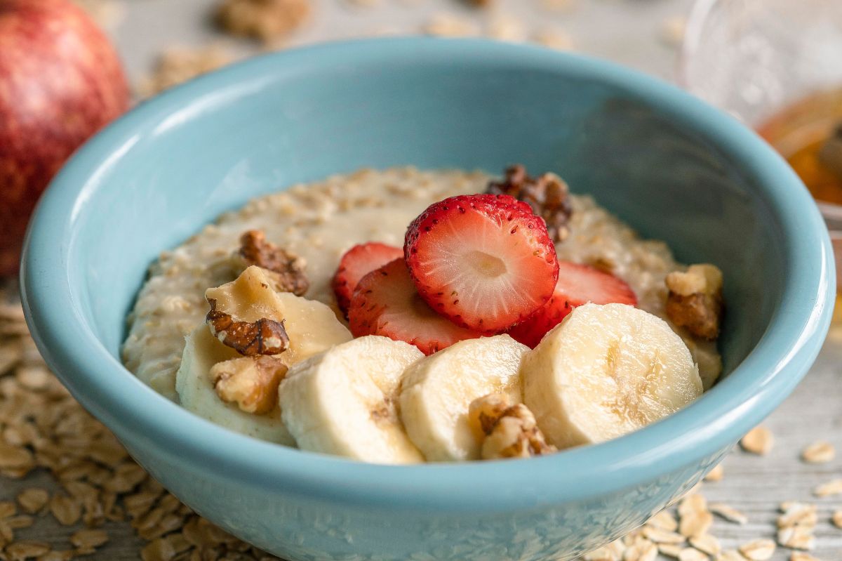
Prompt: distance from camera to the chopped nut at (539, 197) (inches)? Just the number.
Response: 12.7

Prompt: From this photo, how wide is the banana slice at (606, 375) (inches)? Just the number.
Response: 1.2

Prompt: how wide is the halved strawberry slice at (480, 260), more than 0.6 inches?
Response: Yes

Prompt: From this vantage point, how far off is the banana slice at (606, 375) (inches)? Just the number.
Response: 10.7

